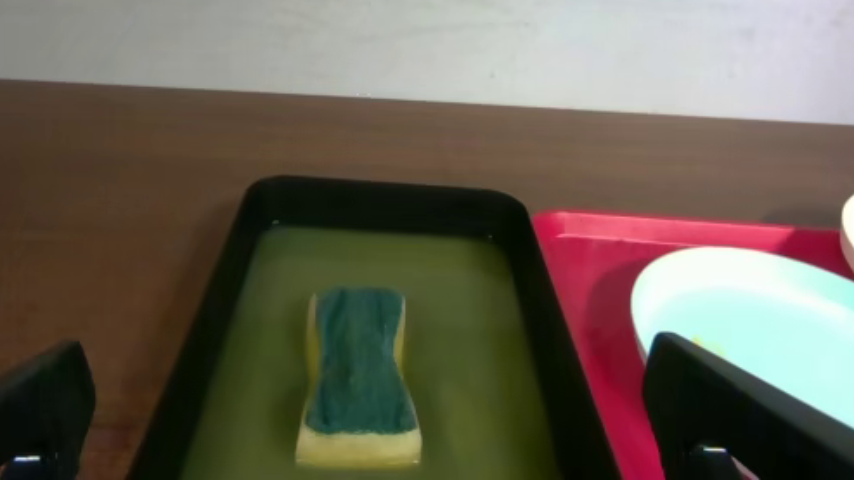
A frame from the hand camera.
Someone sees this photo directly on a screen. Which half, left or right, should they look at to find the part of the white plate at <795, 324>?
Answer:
right
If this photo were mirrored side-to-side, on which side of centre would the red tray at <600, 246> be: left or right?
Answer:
left
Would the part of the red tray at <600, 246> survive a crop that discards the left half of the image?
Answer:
yes
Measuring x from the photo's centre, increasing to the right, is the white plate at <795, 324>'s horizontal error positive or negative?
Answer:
positive
